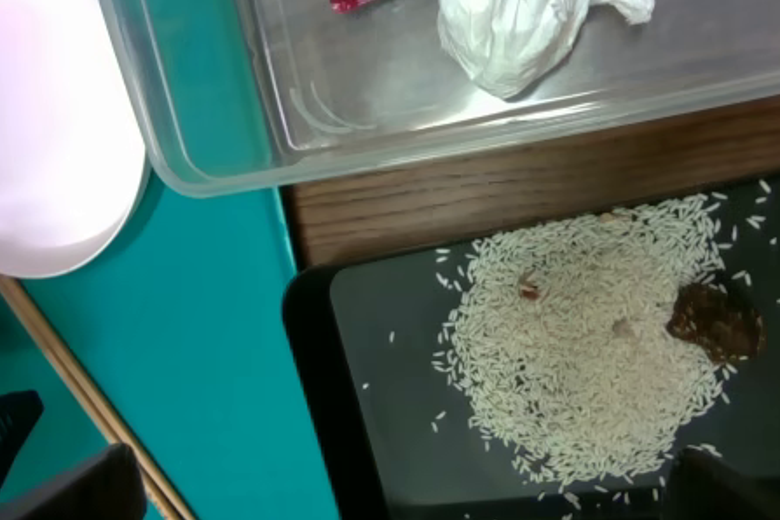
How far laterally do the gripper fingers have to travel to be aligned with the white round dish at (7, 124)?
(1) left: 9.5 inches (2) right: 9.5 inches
1

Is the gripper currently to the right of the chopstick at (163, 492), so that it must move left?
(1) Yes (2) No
1

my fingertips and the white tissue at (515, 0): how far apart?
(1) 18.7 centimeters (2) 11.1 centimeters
1

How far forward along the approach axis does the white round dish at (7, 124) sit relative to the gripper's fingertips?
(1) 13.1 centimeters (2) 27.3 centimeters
2

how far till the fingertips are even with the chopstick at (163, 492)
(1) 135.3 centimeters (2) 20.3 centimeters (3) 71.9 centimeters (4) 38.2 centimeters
2

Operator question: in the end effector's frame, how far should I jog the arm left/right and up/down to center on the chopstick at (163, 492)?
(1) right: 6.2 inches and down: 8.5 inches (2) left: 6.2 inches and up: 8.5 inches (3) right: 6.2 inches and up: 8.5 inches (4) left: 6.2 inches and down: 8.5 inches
4

